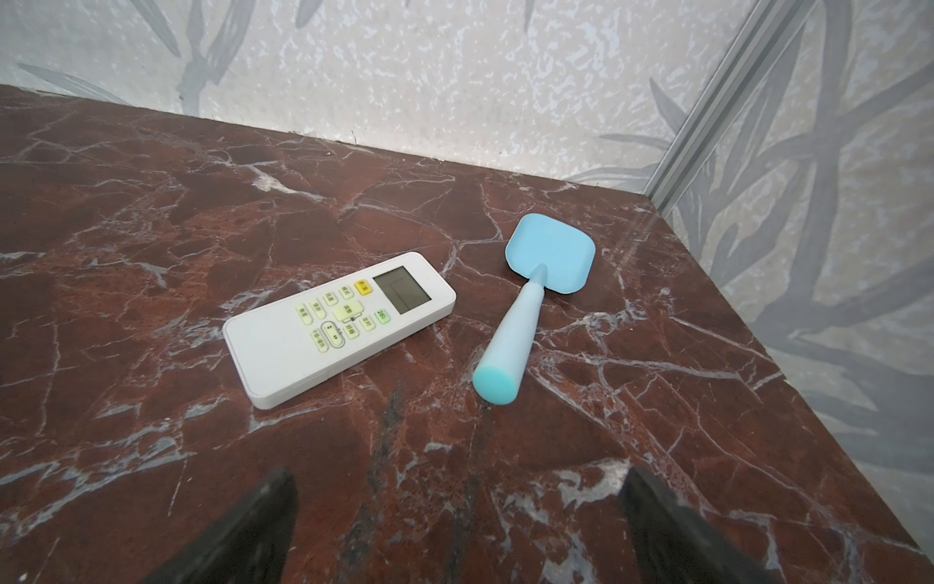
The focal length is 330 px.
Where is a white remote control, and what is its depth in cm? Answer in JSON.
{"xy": [313, 333], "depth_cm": 18.6}
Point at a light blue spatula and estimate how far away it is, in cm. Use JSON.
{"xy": [549, 250], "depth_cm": 28.6}
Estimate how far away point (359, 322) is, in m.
0.198
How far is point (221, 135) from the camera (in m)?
0.338
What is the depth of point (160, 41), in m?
0.345
